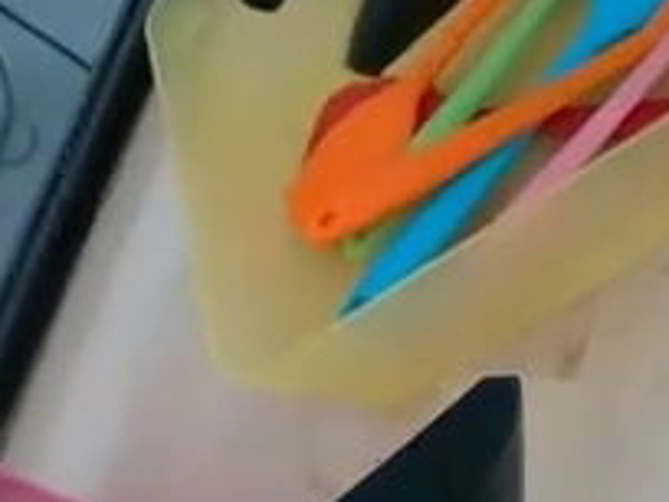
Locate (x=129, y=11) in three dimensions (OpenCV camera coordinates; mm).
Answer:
(-93, -113, 525)

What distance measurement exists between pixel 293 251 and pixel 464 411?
12.29 inches

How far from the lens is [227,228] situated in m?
0.381

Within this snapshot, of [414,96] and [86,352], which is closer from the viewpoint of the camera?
[414,96]

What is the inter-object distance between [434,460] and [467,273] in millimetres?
224

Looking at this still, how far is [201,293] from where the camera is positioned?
34.3 centimetres

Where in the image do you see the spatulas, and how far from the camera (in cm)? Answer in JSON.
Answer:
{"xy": [588, 31], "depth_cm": 37.4}

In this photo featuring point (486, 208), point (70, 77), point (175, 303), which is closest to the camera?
point (486, 208)

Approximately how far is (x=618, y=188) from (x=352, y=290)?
117 mm

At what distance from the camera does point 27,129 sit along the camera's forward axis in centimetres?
209.9

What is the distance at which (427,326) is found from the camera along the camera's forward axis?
32.5cm

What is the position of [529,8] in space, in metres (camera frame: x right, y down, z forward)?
(0.074, -0.092, 0.395)

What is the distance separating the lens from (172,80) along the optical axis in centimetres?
40.9

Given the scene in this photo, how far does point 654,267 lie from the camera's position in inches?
13.02

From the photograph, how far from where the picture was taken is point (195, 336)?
1.430 feet

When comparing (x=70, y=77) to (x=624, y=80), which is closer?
(x=624, y=80)

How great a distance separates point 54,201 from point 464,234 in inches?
8.03

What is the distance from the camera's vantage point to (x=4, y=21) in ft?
7.571
